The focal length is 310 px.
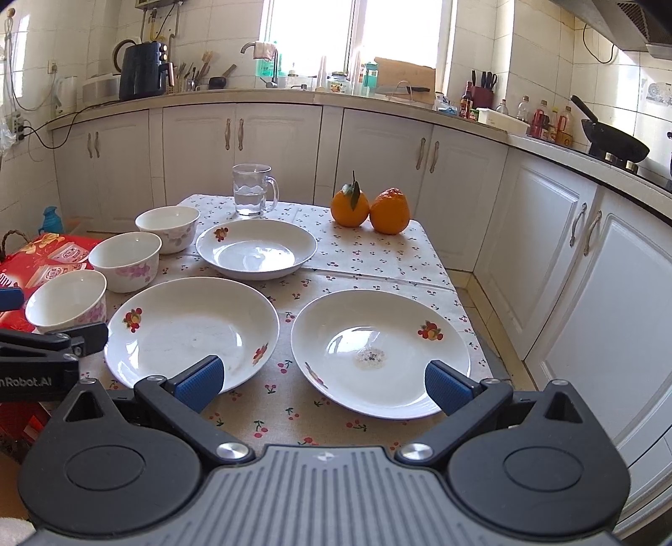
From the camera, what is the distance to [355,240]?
1.878 ft

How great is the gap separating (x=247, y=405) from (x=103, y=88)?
1840 mm

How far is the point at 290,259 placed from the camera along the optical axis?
470mm

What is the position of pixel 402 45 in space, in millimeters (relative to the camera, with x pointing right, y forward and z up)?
(444, 1368, 1408)

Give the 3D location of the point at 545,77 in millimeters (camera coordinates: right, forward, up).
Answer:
(1181, 1070, 1135)

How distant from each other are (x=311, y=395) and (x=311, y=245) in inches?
9.92

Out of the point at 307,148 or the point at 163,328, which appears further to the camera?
the point at 307,148

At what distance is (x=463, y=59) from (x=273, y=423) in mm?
1948

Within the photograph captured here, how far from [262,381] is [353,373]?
88 mm

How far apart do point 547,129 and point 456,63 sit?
0.628 metres

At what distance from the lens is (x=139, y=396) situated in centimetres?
7.4

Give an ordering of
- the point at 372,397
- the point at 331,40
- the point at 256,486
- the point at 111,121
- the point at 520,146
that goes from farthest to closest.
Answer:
the point at 331,40
the point at 111,121
the point at 520,146
the point at 372,397
the point at 256,486

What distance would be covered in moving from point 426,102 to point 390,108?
1.655ft

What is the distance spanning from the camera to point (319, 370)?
29.5cm

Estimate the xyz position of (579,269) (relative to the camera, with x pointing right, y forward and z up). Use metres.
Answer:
(0.753, 0.702, 0.059)

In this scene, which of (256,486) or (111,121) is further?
(111,121)

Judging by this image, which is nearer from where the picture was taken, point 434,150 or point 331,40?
point 434,150

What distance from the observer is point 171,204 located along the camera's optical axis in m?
1.381

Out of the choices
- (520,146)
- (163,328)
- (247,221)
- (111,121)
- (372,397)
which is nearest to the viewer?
(372,397)

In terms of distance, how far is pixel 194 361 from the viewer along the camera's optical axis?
0.279 meters

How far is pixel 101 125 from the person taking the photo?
1.136 meters

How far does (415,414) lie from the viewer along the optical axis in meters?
0.231

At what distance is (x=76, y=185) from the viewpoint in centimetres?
131.8
